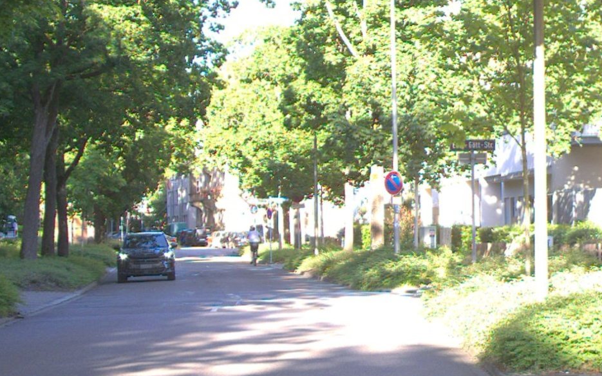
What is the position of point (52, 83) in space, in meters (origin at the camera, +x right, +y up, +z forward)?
(-6.81, 2.83, 60.86)

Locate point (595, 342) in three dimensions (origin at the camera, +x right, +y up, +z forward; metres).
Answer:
(2.70, -1.41, 20.13)

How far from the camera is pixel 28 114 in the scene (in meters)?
69.5

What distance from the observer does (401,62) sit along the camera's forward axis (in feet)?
194

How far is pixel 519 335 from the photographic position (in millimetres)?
21557

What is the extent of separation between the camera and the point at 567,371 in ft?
64.6

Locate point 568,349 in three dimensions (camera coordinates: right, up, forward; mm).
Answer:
(2460, -1478, 20236)

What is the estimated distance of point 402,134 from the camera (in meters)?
57.9

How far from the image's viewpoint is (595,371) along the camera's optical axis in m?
19.8

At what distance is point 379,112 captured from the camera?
69821 mm

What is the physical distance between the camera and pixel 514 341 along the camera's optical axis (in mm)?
22892

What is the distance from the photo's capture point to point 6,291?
36.5 m

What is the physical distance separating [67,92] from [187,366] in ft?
130
